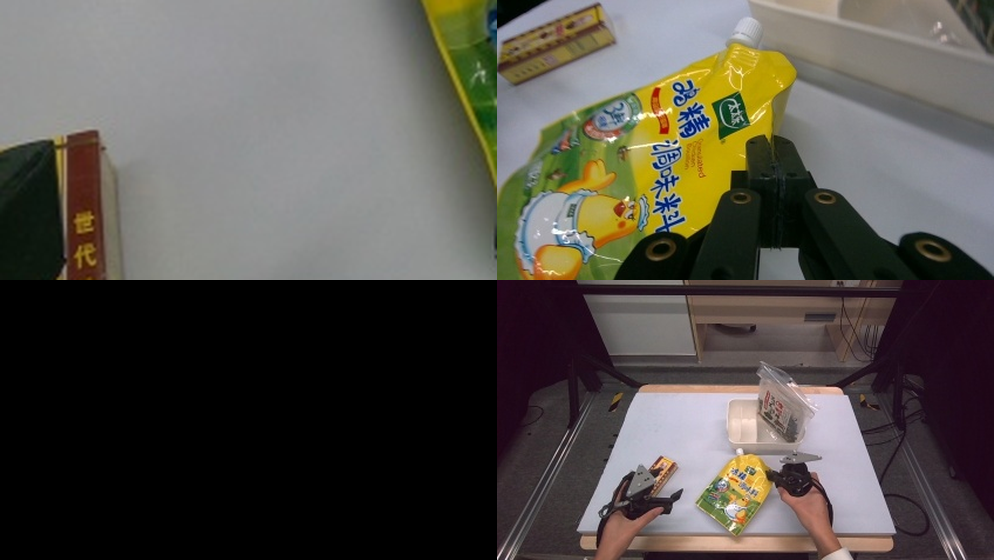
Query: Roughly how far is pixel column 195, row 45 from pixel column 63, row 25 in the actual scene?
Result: 2.6 inches.
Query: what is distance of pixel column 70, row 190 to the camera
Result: 6.3 inches.
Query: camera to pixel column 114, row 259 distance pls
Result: 6.3 inches.
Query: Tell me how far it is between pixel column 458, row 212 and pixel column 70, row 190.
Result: 4.9 inches.
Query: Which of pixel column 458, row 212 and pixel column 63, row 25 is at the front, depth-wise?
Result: Pixel column 458, row 212.
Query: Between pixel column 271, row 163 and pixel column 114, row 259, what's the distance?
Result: 2.5 inches.
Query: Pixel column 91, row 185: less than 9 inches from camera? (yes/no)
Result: Yes.
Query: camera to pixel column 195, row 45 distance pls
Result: 9.1 inches.
